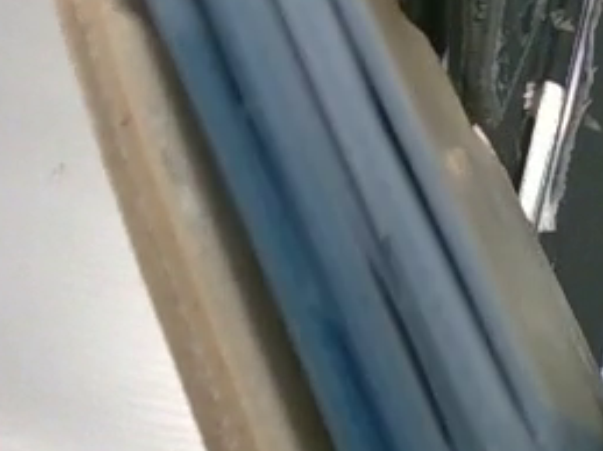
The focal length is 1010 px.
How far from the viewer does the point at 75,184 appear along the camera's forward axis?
424mm

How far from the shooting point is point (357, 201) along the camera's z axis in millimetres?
84

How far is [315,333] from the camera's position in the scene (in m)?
0.084

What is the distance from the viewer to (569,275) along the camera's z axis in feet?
1.569

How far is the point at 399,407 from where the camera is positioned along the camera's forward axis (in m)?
0.081

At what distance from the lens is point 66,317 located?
42.4 cm
